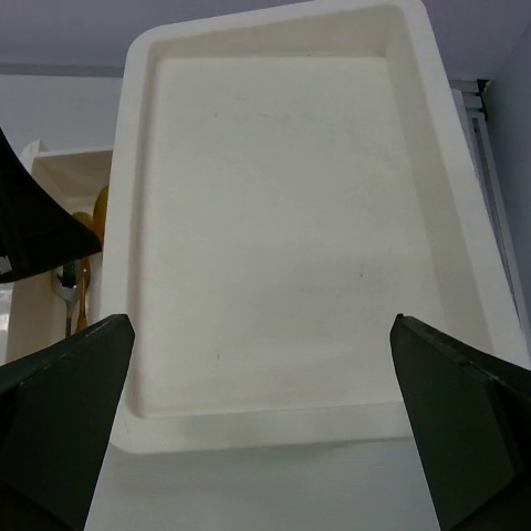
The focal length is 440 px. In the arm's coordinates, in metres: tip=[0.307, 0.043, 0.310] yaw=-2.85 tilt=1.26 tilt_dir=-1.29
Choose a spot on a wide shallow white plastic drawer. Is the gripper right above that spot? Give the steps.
Wide shallow white plastic drawer: pixel (298, 204)
Going straight down, the gripper lands at: (256, 365)
Error right in the image ≈ 0.024 m
Error up in the image ≈ 0.092 m
Image right, in the arm's axes = (cos(yaw), sin(yaw)) = (cos(-2.85), sin(-2.85)) = (-0.958, -0.287)
Image up, in the arm's axes = (-sin(yaw), cos(yaw)) = (0.287, -0.958)
Move = error right * image right + error up * image up = 0.024 * (-0.958, -0.287) + 0.092 * (0.287, -0.958) = (0.003, -0.095) m
New position = tip + move = (0.307, 0.043) + (0.003, -0.095) = (0.310, -0.052) m
Length of the move = sqrt(0.003^2 + (-0.095)^2) = 0.095 m
Lined up (within 0.02 m)? 0.095 >= 0.02, so no
